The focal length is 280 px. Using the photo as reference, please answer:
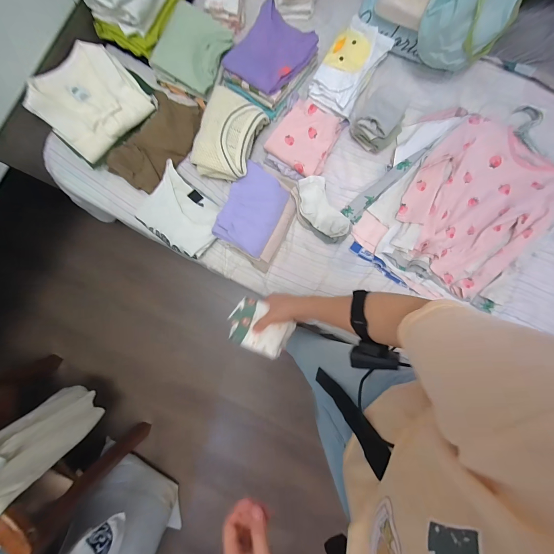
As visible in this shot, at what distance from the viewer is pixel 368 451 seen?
37.5cm

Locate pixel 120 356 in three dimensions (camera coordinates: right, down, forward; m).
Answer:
(-0.745, 0.378, 1.314)

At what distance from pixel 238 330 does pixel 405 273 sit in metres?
0.48

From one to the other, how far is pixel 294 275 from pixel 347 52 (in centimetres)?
58.5

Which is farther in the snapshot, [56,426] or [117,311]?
[117,311]

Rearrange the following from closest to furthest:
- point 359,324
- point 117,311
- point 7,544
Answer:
point 359,324, point 7,544, point 117,311

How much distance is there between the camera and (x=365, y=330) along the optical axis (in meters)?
0.39

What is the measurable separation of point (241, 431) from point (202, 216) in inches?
43.03

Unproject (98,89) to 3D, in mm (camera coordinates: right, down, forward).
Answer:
(-444, -468, 687)

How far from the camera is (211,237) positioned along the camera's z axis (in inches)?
29.21

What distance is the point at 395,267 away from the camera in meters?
0.74

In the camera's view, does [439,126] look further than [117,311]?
No

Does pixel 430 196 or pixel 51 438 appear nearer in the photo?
pixel 430 196

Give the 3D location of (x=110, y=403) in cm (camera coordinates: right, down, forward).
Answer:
(-76.1, 57.8, 125.8)

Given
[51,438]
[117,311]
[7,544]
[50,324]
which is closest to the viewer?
[7,544]

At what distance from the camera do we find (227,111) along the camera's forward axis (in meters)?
0.69

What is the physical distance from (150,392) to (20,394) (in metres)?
0.47

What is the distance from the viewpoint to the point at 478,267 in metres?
0.73

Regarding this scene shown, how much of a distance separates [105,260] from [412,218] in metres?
1.31

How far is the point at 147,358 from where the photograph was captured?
133.7 centimetres

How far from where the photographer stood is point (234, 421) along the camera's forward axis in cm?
135.0

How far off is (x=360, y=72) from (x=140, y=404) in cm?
152.6

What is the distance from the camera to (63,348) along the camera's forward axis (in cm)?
124.0
